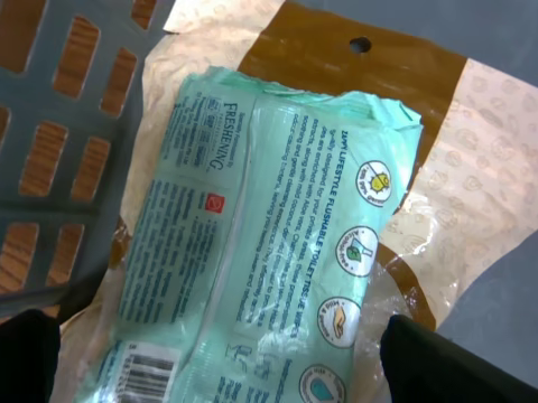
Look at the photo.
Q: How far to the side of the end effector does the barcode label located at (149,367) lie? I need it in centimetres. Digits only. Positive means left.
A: 1.8
